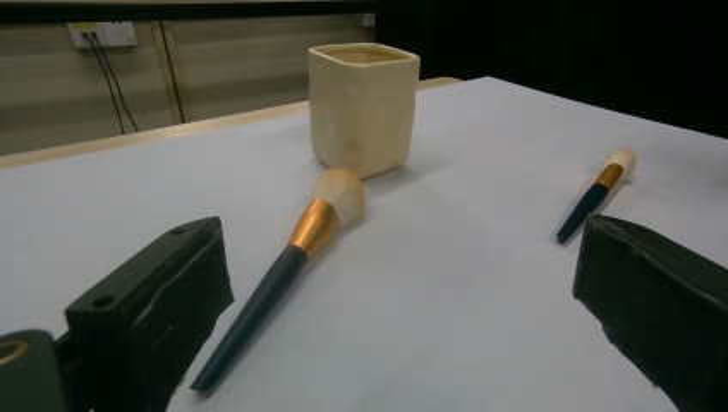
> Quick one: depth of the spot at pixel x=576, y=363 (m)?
0.200
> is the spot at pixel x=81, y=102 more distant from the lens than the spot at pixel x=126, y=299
yes
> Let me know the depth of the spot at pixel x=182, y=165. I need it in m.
0.368
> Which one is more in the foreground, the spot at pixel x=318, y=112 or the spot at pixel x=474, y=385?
spot at pixel x=474, y=385
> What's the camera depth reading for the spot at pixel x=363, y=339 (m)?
0.209
